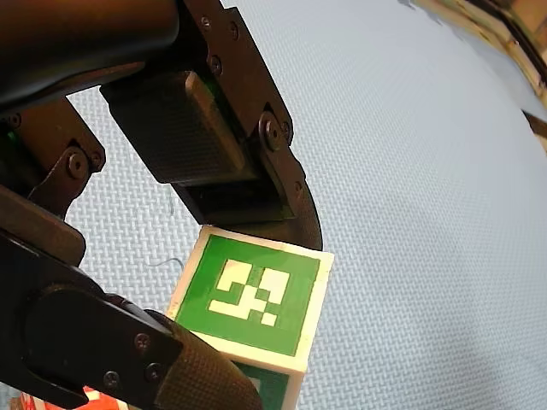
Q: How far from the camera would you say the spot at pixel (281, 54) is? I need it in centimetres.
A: about 42.2cm
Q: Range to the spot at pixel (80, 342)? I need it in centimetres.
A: about 8.3cm
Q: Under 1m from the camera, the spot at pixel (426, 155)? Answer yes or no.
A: yes
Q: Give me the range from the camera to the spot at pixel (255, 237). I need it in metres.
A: about 0.140m
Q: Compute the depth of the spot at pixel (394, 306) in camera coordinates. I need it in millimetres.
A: about 322mm
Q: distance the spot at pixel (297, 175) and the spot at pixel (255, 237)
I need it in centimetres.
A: about 1.8cm
